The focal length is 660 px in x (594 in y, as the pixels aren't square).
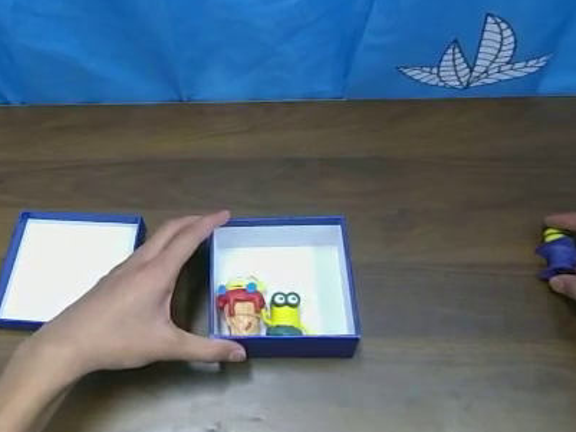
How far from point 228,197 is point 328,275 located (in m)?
0.13

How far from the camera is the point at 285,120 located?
710 millimetres

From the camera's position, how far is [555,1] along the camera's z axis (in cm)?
60.8

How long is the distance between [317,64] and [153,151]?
0.657 ft

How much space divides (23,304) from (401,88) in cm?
44.8

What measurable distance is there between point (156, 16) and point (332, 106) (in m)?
0.23

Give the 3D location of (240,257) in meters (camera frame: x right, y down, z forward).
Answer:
(-0.045, 0.041, 0.612)

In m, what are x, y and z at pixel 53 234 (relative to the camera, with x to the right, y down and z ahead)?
(-0.224, 0.021, 0.613)

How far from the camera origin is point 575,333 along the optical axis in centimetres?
60.6

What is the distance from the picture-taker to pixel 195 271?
24.34 inches

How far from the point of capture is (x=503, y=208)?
0.66m

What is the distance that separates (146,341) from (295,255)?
0.18m

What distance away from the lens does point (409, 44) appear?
0.65 metres

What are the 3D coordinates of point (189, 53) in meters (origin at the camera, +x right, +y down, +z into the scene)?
(-0.099, -0.184, 0.654)

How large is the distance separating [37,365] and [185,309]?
0.538 ft

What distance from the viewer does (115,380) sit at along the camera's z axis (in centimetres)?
56.6

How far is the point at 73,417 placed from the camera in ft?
1.82

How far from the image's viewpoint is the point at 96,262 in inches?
22.94
